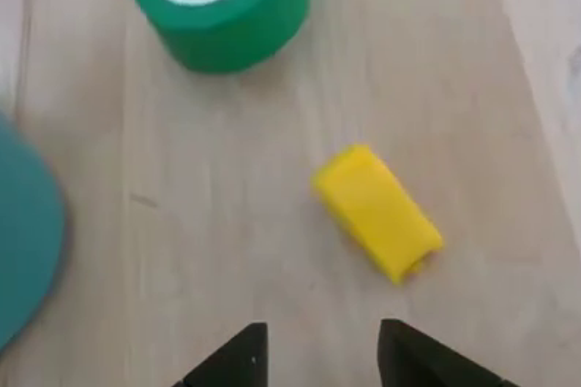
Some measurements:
**please estimate depth for the small yellow block
Use cm. Return JSON.**
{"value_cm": 12.7}

**How wide do my fingers need to spread to hold the small yellow block (cm)? Return JSON.**
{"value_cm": 1.9}

**Report the longest visible dimension of the small yellow block. Use cm. Return JSON.**
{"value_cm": 3.7}

